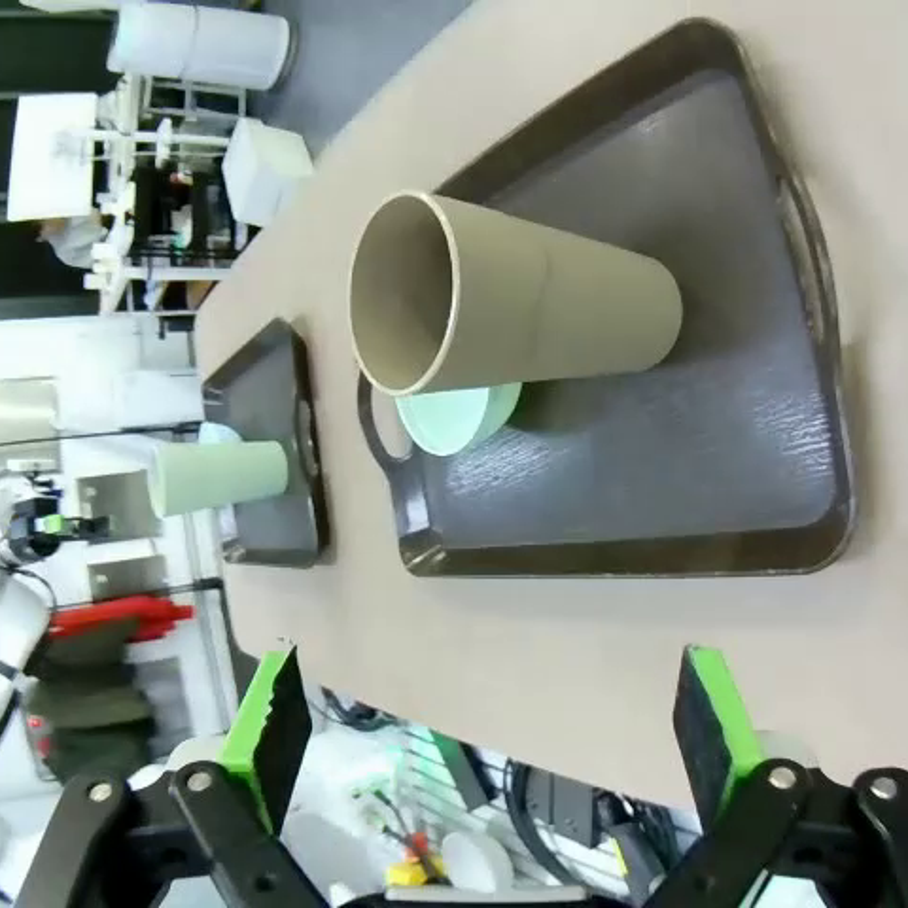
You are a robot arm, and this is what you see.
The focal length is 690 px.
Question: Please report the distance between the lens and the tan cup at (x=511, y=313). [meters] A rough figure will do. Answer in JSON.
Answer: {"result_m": 0.27}

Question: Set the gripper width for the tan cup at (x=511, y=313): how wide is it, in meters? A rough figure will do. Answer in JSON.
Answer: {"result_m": 0.07}

